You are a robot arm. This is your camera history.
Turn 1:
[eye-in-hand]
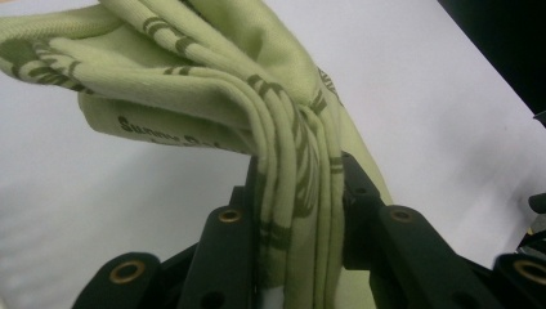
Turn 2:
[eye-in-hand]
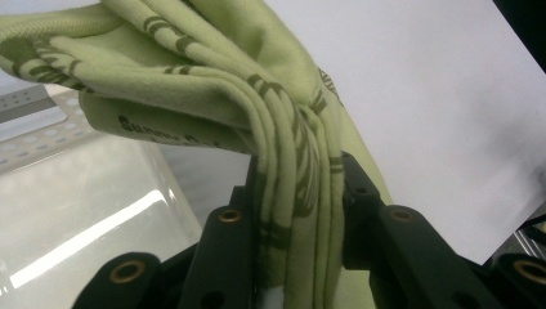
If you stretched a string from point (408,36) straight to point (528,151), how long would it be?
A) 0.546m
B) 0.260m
B) 0.260m

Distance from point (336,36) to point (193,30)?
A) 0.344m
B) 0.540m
A) 0.344m

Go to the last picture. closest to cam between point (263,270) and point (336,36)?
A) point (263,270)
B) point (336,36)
A) point (263,270)

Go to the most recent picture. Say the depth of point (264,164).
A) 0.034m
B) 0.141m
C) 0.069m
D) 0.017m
C) 0.069m

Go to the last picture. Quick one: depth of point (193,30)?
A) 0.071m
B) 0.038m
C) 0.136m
A) 0.071m

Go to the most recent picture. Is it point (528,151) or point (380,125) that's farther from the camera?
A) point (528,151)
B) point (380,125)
A) point (528,151)

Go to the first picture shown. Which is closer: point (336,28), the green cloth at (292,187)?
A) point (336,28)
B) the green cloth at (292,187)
B) the green cloth at (292,187)

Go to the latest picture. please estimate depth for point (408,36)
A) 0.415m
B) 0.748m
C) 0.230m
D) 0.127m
A) 0.415m

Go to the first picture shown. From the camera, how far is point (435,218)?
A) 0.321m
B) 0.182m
A) 0.321m

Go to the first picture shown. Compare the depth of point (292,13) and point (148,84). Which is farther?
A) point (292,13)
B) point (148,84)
A) point (292,13)

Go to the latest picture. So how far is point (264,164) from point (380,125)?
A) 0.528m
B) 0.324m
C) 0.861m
B) 0.324m

